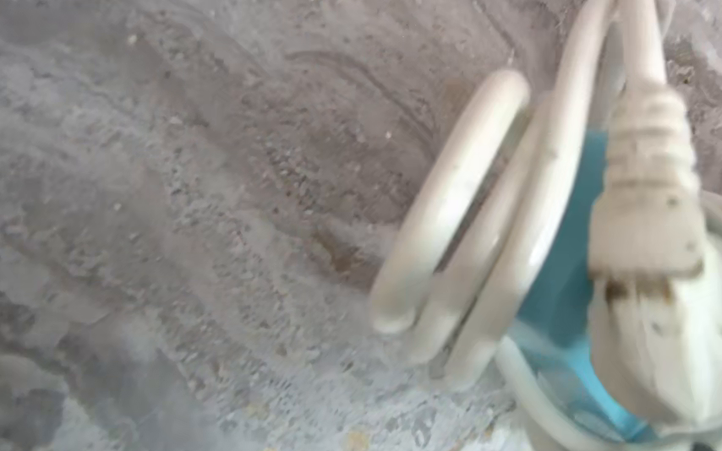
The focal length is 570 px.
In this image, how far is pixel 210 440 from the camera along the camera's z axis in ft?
0.475

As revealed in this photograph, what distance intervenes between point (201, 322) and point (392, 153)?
2.41 inches

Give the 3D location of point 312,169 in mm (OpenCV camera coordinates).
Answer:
(-11, -14, 155)

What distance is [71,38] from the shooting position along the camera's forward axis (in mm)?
134

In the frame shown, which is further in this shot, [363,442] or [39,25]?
[363,442]

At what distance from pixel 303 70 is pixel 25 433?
0.291ft

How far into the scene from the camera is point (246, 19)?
14.8 cm

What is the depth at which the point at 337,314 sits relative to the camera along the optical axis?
15.7 centimetres

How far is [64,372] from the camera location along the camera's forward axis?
134 mm

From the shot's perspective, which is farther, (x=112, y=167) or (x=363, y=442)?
(x=363, y=442)

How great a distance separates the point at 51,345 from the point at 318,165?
63mm

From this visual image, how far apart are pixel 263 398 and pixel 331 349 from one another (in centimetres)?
1.8

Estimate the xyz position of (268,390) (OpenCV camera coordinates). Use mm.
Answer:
(-19, 35, 150)

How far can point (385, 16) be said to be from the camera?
0.541 ft

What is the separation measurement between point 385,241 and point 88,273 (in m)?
0.066

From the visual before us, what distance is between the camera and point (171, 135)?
14.2cm

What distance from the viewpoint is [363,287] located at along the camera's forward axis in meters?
0.161

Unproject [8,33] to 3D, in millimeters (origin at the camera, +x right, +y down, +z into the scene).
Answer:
(-66, -36, 129)

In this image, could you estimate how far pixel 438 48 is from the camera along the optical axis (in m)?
0.173

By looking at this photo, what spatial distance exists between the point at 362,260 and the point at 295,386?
0.032 meters
